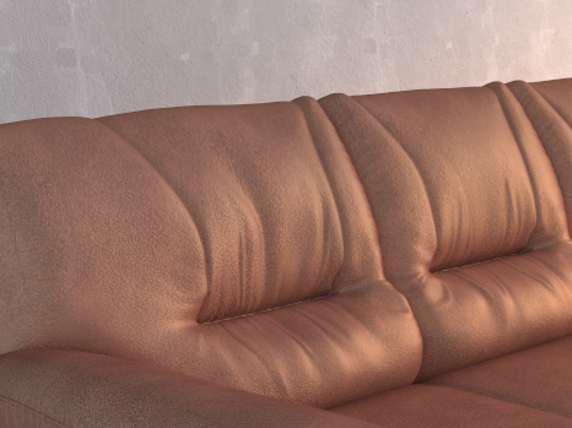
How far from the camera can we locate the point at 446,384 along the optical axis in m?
1.95

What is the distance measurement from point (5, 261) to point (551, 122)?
133cm

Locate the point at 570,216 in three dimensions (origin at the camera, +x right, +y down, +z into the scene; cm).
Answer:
(62, 1, 238)

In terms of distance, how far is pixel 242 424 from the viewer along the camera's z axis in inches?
44.3

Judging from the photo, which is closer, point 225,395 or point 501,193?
point 225,395

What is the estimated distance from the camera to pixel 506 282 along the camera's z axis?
2.13 meters

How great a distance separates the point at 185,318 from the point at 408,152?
62 centimetres

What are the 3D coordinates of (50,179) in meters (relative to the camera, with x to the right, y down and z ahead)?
(-0.36, -0.05, 1.65)

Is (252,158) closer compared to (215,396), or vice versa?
(215,396)

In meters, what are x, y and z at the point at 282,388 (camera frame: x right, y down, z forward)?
(-0.01, 0.28, 1.73)

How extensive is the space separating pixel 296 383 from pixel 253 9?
1598 millimetres

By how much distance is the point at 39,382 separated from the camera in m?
1.41

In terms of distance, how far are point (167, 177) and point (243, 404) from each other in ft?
2.15

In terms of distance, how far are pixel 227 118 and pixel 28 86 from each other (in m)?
0.92

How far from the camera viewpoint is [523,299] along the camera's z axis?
6.92ft

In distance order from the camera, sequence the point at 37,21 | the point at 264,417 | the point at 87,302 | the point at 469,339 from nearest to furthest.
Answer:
the point at 264,417 < the point at 87,302 < the point at 469,339 < the point at 37,21

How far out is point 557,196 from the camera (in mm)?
2331

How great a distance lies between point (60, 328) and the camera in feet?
5.28

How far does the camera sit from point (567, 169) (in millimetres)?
2392

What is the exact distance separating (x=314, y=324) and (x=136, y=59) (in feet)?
4.10

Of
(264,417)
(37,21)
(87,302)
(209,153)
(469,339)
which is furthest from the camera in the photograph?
(37,21)

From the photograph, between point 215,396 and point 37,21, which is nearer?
point 215,396

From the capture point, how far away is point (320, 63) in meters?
3.27
